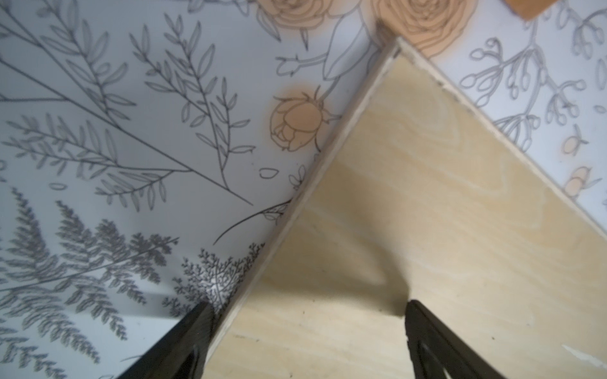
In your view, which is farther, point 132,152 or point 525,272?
point 525,272

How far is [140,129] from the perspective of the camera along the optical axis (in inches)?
2.89

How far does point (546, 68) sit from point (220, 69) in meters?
0.120

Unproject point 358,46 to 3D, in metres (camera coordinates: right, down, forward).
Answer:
(0.019, -0.045, 0.072)

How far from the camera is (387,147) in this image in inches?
3.18

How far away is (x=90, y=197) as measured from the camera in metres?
0.079

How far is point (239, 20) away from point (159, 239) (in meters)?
0.079

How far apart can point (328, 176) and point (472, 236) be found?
0.074 metres

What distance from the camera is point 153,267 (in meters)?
0.089

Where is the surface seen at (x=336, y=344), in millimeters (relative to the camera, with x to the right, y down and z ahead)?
(17, 73, 109)

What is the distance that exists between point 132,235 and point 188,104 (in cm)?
5.2

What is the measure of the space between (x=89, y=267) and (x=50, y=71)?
0.066 m

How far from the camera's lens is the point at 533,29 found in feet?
0.249

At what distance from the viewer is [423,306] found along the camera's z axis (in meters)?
0.084

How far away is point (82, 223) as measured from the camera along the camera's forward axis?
8.1 centimetres

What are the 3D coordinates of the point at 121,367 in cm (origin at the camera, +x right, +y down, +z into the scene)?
(-8.5, 7.8, 10.3)

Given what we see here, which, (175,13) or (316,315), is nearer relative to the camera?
(175,13)

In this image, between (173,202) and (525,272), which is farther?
(525,272)

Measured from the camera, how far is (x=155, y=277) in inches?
3.57

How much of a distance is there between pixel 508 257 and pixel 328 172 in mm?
100

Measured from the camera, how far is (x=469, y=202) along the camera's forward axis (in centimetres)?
9.2
